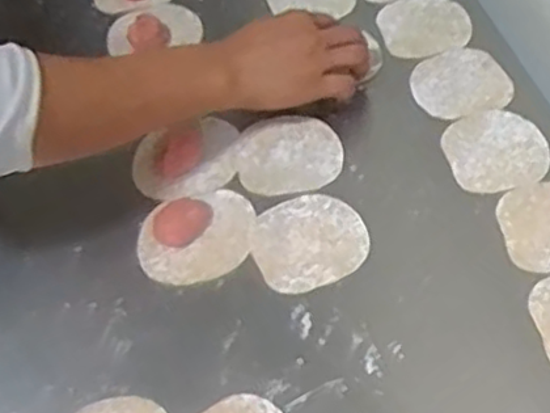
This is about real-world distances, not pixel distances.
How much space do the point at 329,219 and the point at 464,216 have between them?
10.3cm

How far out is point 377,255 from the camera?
0.598 meters

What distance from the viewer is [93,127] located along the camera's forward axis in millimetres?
590

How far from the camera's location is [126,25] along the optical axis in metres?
0.756

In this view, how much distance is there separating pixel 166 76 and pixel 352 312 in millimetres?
215

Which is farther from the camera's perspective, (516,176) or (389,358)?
(516,176)

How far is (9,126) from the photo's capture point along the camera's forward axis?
20.28 inches

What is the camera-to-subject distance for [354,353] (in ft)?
1.831

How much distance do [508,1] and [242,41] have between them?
260mm

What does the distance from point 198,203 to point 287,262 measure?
0.084 m

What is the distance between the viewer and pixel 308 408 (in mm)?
540

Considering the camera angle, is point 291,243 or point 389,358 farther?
point 291,243

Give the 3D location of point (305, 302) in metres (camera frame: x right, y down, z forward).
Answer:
(0.023, 0.068, 0.585)

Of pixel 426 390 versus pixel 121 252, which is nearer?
pixel 426 390

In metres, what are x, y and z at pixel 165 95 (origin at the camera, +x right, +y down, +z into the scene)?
(-0.078, -0.081, 0.603)

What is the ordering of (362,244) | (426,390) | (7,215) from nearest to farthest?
(426,390)
(362,244)
(7,215)

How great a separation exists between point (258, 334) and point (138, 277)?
101mm

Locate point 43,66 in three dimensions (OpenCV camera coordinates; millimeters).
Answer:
(-149, -92, 555)

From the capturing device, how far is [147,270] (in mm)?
609

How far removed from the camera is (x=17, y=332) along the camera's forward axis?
0.601 m

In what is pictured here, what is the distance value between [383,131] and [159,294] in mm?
219

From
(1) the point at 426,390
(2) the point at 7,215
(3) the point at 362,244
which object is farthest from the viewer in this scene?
(2) the point at 7,215

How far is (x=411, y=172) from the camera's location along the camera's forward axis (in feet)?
2.096
